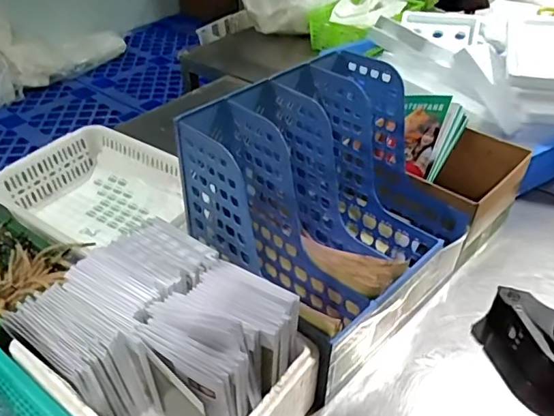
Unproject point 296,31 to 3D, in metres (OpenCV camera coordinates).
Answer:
(0.058, -0.535, 1.506)

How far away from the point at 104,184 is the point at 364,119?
0.517 metres

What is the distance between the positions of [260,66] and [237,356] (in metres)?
1.217

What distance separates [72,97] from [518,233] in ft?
7.255

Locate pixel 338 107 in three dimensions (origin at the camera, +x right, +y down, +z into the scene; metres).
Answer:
(0.086, -0.142, 0.708)

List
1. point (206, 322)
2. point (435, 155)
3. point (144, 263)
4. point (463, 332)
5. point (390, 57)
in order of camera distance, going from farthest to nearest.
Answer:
point (390, 57) → point (435, 155) → point (463, 332) → point (144, 263) → point (206, 322)

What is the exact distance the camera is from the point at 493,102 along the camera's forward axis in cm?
97.7

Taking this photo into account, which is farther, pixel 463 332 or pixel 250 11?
pixel 250 11

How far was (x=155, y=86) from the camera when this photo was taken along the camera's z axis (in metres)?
2.533

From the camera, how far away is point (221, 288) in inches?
22.09

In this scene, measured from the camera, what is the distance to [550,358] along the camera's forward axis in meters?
0.641

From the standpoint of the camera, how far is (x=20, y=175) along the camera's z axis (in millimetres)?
871

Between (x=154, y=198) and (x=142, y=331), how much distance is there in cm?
41.7

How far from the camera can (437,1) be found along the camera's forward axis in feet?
5.293

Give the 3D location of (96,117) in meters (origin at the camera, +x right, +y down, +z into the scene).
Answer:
(-0.860, -0.430, 2.306)

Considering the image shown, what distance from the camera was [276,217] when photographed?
66.7cm

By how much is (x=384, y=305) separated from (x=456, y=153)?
0.353m

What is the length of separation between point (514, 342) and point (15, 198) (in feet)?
2.723

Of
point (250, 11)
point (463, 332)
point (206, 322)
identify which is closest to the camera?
point (206, 322)

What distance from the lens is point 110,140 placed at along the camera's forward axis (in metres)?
0.948

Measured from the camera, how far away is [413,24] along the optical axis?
50.32 inches

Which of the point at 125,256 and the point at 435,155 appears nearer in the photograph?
the point at 125,256

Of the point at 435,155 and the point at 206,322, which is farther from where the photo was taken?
the point at 435,155
